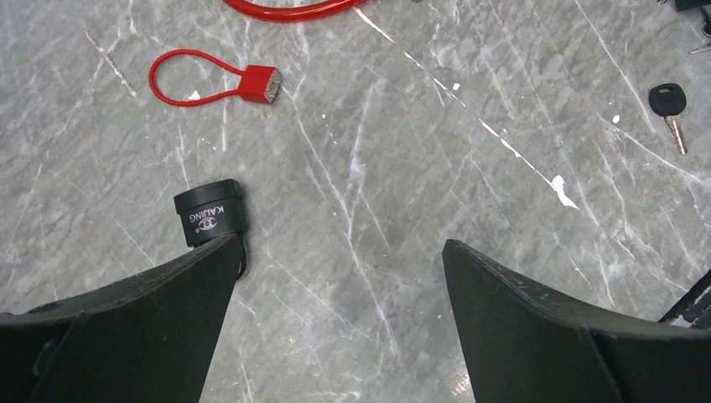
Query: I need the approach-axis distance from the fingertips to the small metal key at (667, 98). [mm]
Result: 189 millimeters
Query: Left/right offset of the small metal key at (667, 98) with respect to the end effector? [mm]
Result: Right: 276 millimeters
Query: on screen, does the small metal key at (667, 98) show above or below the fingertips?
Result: Above
